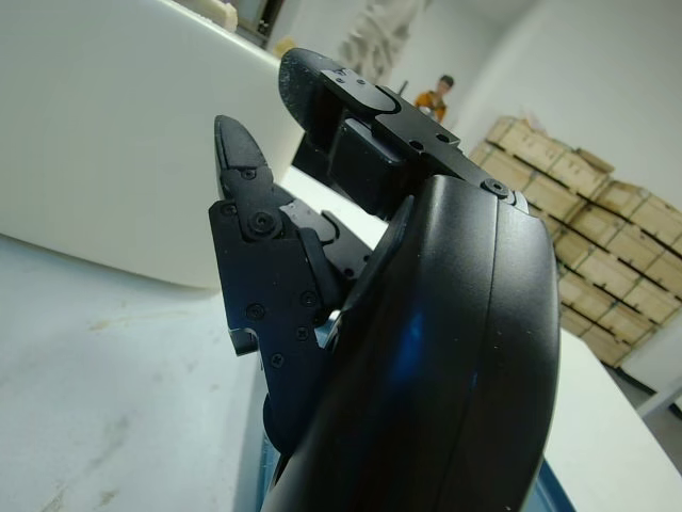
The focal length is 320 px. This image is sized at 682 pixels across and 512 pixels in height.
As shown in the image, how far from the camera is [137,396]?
0.515ft

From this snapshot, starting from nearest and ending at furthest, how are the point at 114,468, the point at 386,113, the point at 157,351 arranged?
the point at 386,113 < the point at 114,468 < the point at 157,351

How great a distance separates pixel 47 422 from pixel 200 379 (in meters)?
0.07

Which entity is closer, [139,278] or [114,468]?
[114,468]

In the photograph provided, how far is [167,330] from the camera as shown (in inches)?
7.67

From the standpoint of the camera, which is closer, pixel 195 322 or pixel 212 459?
pixel 212 459

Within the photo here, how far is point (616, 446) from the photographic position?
14.07 inches

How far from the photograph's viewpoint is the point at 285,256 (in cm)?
7.9

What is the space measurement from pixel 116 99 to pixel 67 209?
0.238ft

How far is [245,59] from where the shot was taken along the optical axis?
0.517ft

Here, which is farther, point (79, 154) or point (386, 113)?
point (79, 154)

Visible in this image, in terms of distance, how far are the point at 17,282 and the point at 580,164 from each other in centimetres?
398.3

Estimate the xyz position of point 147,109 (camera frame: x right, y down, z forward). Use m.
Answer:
(-0.094, -0.073, 0.165)

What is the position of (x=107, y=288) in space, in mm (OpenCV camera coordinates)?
(-137, 24, 197)

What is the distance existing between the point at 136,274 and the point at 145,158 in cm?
8.4

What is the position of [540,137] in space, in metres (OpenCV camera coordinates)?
(2.097, -1.123, 3.156)

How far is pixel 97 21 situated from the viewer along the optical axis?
142 millimetres

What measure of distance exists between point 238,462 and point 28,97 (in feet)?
0.67

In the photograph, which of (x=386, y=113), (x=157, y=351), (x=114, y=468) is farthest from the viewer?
(x=157, y=351)

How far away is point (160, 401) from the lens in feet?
0.53

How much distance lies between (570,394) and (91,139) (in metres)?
0.56

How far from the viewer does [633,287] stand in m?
2.86

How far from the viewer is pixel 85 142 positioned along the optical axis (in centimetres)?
16.8
